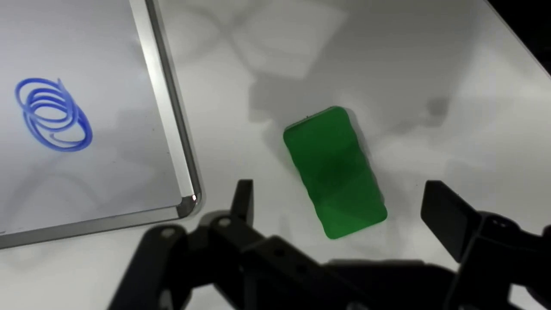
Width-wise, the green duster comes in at 2.2 inches.
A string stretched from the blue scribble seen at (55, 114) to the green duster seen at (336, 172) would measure 9.7 inches.
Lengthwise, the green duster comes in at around 4.2 inches.
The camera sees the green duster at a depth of 10.2 inches.
